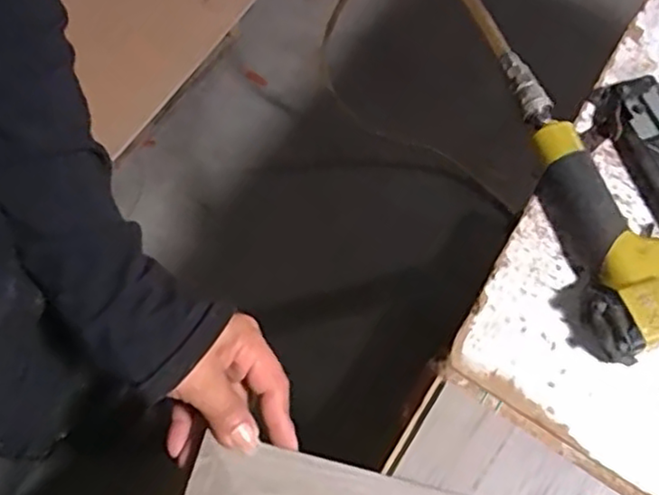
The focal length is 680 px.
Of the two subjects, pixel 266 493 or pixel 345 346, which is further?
pixel 345 346

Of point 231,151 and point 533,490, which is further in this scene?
point 231,151

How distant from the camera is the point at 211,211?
4.595 feet

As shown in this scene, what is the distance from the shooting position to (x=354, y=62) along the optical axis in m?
1.551

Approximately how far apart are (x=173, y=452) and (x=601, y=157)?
1.218ft

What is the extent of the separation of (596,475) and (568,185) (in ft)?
0.634

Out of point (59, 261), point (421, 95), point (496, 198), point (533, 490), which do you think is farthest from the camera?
point (421, 95)

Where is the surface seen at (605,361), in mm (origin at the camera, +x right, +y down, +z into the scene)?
(184, 76, 452)

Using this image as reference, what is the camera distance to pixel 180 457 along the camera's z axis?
424 mm

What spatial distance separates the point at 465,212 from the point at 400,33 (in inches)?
17.96

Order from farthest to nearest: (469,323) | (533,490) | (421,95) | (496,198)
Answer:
(421,95) > (496,198) > (469,323) > (533,490)

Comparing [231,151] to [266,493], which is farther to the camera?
[231,151]

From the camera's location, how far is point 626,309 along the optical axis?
43.0 cm

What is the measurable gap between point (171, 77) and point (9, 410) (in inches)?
41.74

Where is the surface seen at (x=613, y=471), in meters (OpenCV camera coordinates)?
(0.179, 0.140, 0.431)

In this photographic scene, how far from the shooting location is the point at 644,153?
49.6 cm

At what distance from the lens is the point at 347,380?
1365 millimetres

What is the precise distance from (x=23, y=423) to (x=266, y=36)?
1302 millimetres

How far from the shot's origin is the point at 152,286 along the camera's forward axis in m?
0.394

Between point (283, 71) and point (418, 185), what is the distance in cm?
49.5

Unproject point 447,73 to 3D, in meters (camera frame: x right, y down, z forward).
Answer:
(0.256, -0.378, 1.444)

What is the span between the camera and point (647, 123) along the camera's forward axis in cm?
49.5

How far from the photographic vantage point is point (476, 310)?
467mm
